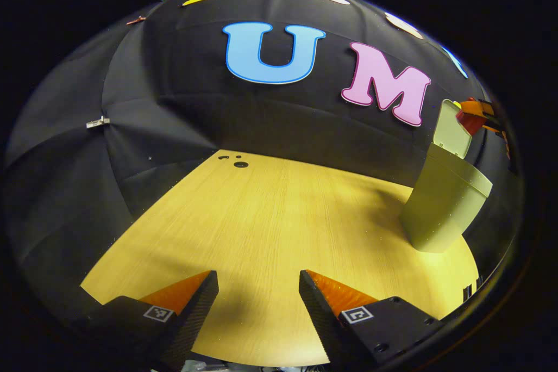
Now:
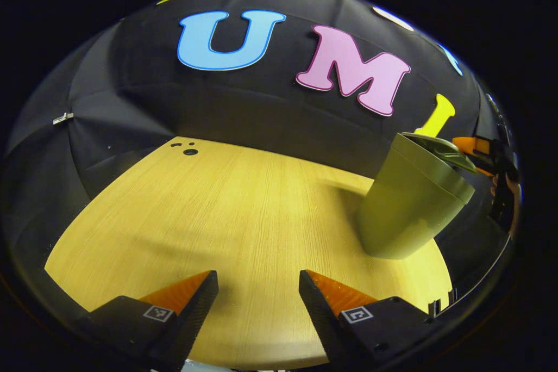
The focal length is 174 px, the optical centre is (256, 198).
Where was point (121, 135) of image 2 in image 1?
[162, 145]
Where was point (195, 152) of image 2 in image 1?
[245, 164]
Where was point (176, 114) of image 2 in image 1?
[220, 126]
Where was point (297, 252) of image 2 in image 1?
[366, 253]
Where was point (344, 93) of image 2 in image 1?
[382, 107]
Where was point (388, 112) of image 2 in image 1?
[417, 123]
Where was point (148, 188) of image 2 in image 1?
[210, 199]
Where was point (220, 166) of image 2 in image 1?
[276, 178]
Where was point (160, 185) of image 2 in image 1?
[222, 195]
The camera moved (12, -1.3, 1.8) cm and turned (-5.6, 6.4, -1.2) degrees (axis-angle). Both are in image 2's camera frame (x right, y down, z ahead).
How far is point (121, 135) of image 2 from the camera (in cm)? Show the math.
In image 1: (162, 145)
Lens distortion: too large to triangulate
Depth: about 53.6 cm
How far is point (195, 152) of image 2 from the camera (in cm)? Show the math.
In image 1: (245, 164)
Lens distortion: too large to triangulate
Depth: about 60.6 cm
